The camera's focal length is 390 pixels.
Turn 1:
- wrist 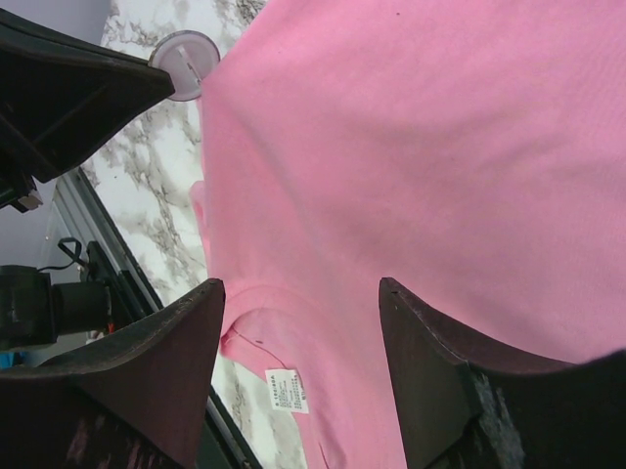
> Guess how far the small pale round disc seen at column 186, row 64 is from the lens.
8.6 in
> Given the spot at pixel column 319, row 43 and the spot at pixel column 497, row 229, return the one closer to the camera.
the spot at pixel column 497, row 229
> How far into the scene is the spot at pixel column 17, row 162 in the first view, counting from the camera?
7.0 in
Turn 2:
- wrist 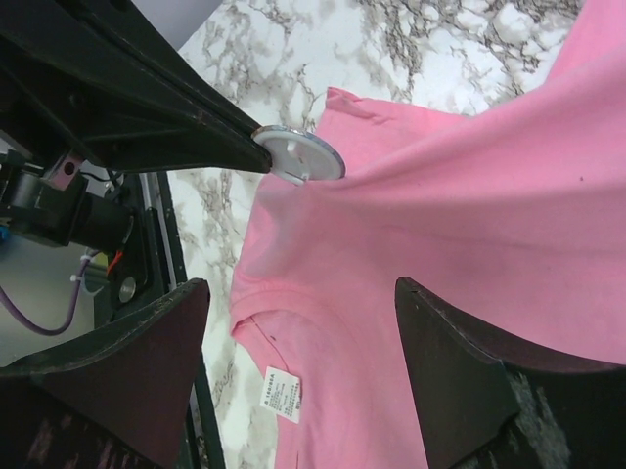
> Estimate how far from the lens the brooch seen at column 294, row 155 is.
6.3 in
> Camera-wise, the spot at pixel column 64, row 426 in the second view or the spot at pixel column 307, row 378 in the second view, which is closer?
the spot at pixel column 64, row 426 in the second view
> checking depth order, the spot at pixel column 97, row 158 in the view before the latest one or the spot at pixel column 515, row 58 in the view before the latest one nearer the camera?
the spot at pixel column 515, row 58 in the view before the latest one
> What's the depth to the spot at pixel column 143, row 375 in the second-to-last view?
3.1 in
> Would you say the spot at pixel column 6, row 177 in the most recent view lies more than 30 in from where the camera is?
no
